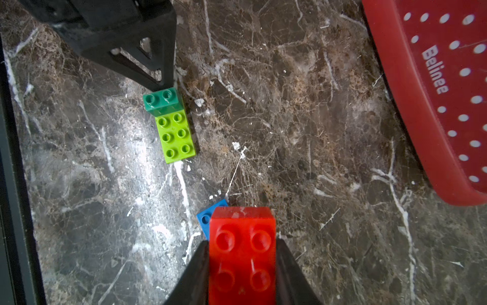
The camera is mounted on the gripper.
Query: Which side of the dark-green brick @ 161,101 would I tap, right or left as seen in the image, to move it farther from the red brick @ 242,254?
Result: right
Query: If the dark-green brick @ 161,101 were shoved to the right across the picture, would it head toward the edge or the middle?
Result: the middle
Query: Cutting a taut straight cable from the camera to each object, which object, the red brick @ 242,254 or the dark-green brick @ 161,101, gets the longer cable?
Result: the dark-green brick
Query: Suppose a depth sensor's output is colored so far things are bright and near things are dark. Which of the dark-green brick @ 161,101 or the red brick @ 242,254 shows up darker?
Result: the red brick
